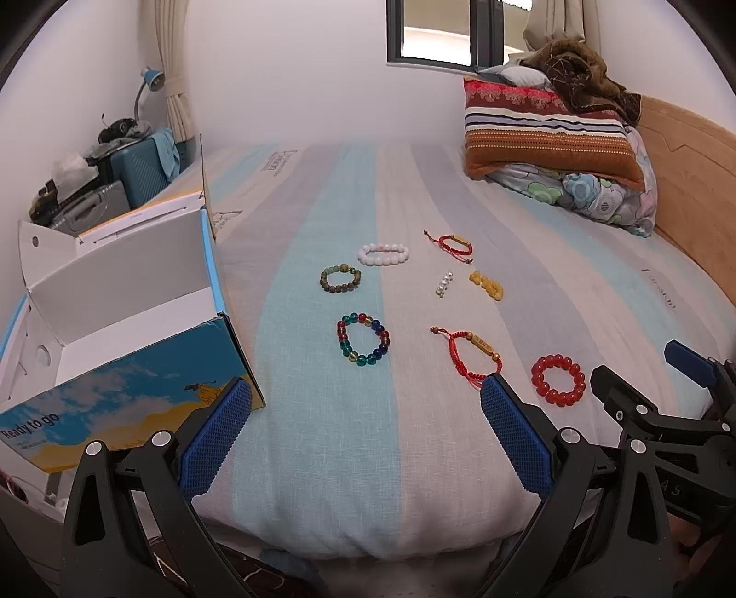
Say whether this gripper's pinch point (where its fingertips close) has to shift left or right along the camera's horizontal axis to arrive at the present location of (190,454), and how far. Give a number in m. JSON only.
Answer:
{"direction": "left", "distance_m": 0.048}

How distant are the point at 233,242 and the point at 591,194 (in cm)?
99.8

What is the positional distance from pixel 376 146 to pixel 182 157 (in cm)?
96.4

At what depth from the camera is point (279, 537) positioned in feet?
0.505

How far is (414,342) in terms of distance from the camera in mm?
302

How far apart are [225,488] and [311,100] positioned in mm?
1372

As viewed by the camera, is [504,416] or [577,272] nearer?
[504,416]

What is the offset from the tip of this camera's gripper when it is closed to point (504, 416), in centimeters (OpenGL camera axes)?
(4.9, -0.5, 4.6)

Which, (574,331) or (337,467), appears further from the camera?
(574,331)

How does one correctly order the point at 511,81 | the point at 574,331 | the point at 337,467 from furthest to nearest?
the point at 511,81
the point at 574,331
the point at 337,467

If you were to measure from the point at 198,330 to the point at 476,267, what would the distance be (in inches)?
15.30

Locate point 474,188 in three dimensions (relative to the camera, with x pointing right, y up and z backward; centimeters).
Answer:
(34.5, 36.4, -80.3)

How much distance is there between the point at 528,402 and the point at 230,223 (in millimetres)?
639

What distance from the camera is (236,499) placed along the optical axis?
173mm

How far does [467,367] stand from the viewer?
27.4 cm

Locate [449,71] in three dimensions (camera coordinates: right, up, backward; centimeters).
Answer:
(38.5, 106.2, -93.1)

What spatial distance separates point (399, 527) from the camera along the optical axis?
0.532 ft

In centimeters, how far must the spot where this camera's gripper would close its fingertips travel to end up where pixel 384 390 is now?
13.8

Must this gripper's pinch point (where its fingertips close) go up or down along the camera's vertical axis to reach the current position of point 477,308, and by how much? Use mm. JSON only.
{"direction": "up", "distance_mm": 27}

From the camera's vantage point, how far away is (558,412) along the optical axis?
22.5 centimetres

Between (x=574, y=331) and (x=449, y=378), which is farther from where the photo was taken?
(x=574, y=331)

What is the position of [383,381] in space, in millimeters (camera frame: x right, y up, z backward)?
(18, -76, -266)

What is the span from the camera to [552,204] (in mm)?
781

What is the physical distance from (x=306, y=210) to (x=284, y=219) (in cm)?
6.4

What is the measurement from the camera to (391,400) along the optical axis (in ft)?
0.819

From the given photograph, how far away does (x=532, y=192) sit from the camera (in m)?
0.797

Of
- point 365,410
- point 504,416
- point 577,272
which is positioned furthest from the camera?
point 577,272
